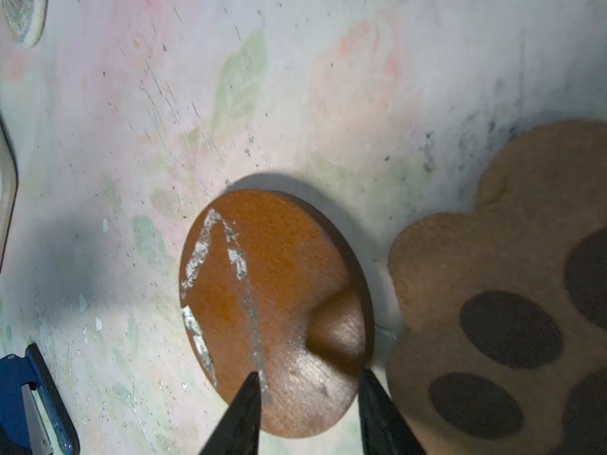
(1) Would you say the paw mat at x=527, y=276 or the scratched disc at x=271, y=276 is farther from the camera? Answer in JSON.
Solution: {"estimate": "scratched disc"}
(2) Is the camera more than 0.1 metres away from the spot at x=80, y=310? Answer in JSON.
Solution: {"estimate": true}
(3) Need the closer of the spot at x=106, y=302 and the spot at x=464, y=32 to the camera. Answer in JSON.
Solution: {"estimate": "spot at x=464, y=32"}
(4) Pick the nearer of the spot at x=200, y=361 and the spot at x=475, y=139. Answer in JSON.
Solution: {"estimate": "spot at x=475, y=139"}
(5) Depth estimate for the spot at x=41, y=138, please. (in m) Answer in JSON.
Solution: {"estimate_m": 0.268}
